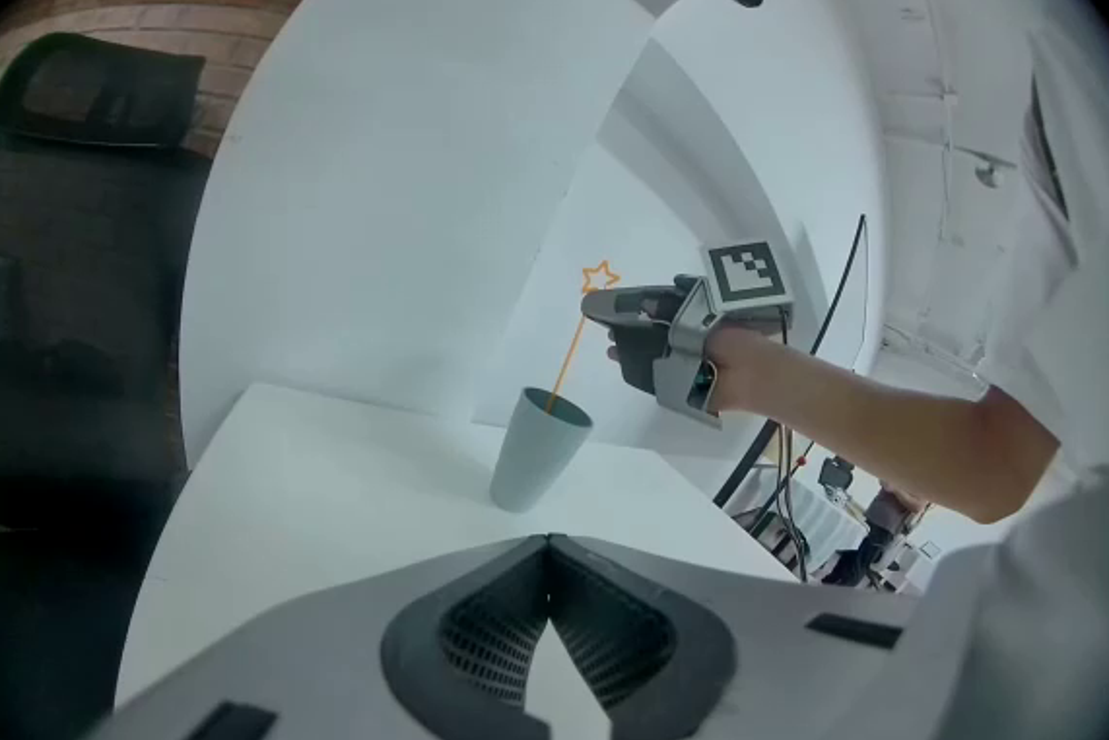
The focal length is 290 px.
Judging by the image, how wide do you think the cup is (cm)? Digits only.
6.6
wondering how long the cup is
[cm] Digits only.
13.1
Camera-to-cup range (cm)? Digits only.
26.6
